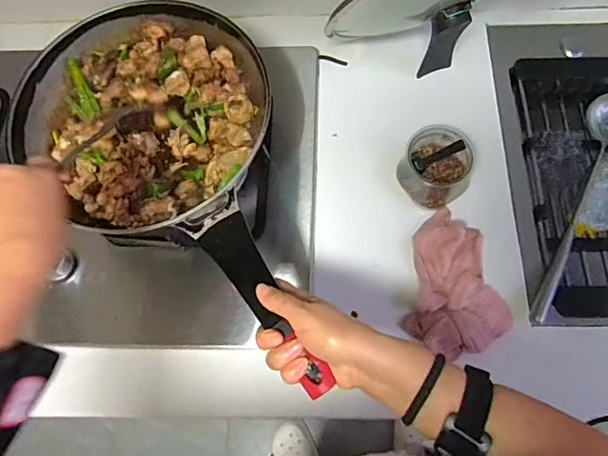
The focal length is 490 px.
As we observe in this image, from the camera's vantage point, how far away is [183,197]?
1.904 ft

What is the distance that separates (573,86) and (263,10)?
1.701ft

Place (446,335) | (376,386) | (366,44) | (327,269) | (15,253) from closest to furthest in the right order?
(15,253) → (376,386) → (446,335) → (327,269) → (366,44)

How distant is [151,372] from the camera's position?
2.027ft

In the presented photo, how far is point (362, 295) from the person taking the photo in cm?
62.9

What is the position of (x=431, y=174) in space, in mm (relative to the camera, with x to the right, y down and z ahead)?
(175, -74, 649)

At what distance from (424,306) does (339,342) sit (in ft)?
0.729

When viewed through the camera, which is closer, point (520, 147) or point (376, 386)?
point (376, 386)

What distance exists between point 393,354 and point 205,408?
0.303 m

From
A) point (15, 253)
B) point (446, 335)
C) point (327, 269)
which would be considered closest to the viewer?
point (15, 253)

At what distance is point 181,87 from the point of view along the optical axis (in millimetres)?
613

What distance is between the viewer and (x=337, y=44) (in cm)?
72.9

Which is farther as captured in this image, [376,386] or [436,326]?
[436,326]

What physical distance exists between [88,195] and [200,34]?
0.252 metres

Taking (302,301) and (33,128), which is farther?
(33,128)

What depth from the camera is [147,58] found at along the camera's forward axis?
2.070 ft

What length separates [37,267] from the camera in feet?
1.064

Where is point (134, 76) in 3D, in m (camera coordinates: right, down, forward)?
(-0.223, -0.202, 0.636)

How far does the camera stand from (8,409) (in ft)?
1.085

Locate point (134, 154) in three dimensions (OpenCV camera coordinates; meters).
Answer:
(-0.216, -0.097, 0.631)

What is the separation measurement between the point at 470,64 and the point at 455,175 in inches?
7.75

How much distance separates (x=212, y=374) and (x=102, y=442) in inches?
38.05

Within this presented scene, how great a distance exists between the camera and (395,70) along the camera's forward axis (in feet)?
2.359
